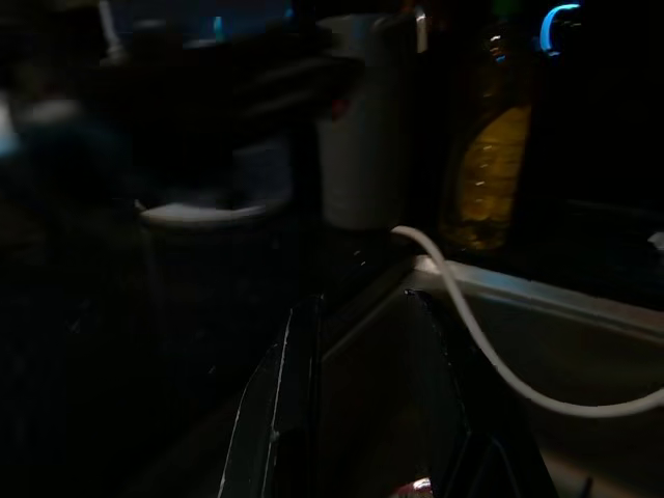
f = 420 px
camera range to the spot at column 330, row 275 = 400 millimetres
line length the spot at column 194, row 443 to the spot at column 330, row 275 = 202 millimetres
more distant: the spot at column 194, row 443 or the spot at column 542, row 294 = the spot at column 542, row 294
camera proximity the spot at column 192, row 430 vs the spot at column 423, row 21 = the spot at column 192, row 430
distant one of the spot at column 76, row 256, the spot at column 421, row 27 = the spot at column 76, row 256
